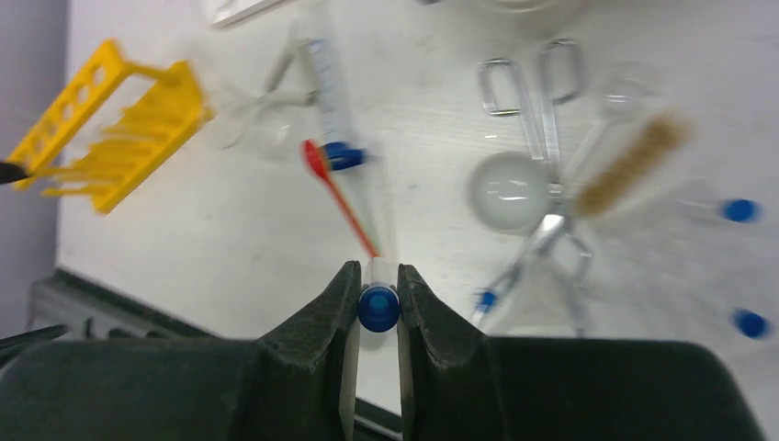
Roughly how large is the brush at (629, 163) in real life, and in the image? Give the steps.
True size ≈ 9.8 cm
Opposite edges: (576, 211), (680, 120)
Size in the image = √((680 - 576)² + (211 - 120)²) = 138 px
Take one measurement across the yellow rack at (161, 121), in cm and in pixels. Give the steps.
True size ≈ 20.7 cm
Opposite edges: (51, 177), (177, 62)
Size in the image = √((177 - 51)² + (177 - 62)²) = 171 px
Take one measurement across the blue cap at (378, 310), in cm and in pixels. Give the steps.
True size ≈ 1.3 cm
Opposite edges: (378, 286), (378, 332)
Size in the image = 332 - 286 = 46 px
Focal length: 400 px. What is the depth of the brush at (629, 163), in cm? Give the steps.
Distance = focal length · true size / size in the image = 400 · 9.8 / 138 = 28.4 cm
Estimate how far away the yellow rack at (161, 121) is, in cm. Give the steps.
Distance = focal length · true size / size in the image = 400 · 20.7 / 171 = 48.4 cm
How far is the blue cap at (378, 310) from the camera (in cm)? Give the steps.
Distance = focal length · true size / size in the image = 400 · 1.3 / 46 = 11.3 cm
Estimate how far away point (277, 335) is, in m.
0.080
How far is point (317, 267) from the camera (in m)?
0.418
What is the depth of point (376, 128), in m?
0.382
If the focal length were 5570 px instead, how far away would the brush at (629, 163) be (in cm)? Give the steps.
Distance = focal length · true size / size in the image = 5570 · 9.8 / 138 = 395.6 cm
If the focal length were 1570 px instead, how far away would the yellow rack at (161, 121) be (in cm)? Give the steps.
Distance = focal length · true size / size in the image = 1570 · 20.7 / 171 = 190.1 cm
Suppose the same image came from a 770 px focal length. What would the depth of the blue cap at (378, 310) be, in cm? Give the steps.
Distance = focal length · true size / size in the image = 770 · 1.3 / 46 = 21.8 cm
